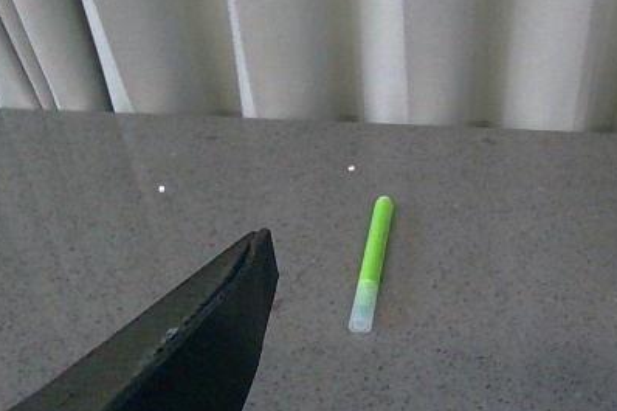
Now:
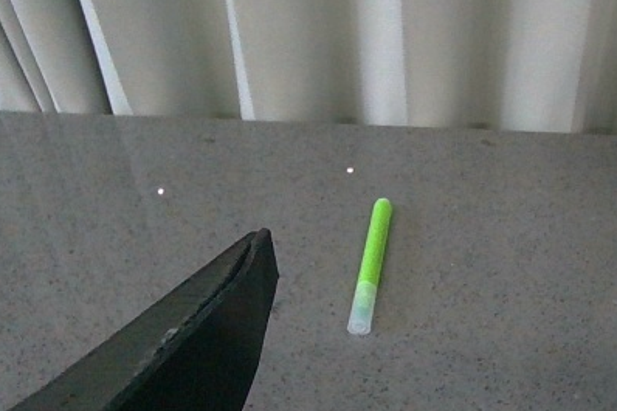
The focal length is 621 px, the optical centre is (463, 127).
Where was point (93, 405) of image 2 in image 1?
on the gripper
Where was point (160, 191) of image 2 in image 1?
[161, 189]
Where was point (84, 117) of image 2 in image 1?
[85, 114]
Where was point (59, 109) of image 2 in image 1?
[60, 106]
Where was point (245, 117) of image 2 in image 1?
[246, 114]
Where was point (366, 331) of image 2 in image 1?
[367, 329]
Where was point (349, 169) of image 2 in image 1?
[350, 167]
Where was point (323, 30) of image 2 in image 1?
[324, 28]
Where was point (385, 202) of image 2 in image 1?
[386, 200]
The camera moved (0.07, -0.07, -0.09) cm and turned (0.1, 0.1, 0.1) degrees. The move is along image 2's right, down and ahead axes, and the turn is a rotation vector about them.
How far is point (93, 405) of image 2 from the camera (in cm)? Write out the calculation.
Match in image 1: it moves with the camera, so can't triangulate
Depth by eye: about 6.2 cm
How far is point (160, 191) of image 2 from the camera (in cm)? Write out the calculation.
Match in image 1: (161, 189)
Lens distortion: small
Without the rotation = (161, 189) rotated by (-0.1, -0.1, -0.1) degrees = (160, 191)
Shift in x = 160 - 160 = 0 px, too small to triangulate
Depth by eye: about 54.7 cm
